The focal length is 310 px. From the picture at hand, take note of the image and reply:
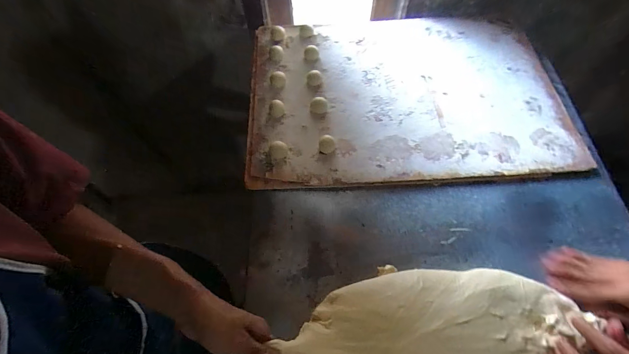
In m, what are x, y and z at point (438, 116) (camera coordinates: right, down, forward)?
(0.241, -0.117, 0.609)

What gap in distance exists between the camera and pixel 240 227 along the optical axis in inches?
20.58

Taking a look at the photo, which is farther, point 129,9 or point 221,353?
point 129,9

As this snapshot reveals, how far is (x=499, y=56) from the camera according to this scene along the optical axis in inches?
26.77

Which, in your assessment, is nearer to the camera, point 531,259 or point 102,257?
point 102,257

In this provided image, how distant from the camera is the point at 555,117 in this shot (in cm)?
60.5

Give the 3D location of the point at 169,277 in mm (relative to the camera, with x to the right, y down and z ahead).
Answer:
(-166, 115, 359)

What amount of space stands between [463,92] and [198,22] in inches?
26.21

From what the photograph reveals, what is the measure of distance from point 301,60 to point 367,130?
220 mm

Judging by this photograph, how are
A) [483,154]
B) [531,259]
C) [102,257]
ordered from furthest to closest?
[483,154]
[531,259]
[102,257]

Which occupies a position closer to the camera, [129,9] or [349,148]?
[349,148]

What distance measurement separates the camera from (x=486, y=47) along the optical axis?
0.691 m

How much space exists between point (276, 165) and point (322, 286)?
22.4 centimetres

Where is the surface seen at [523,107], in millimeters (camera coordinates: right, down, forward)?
(412, -136, 619)

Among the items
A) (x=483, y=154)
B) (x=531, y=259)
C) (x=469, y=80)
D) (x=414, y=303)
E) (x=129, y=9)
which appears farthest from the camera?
(x=129, y=9)

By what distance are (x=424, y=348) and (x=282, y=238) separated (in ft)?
0.832

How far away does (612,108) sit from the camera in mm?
1176

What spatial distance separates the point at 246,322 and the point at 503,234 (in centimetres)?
41.6

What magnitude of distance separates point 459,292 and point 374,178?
0.217 m

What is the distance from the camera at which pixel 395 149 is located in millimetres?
572

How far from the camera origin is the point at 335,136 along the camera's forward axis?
582 mm

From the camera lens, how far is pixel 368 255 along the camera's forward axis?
497mm

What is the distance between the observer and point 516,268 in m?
0.479
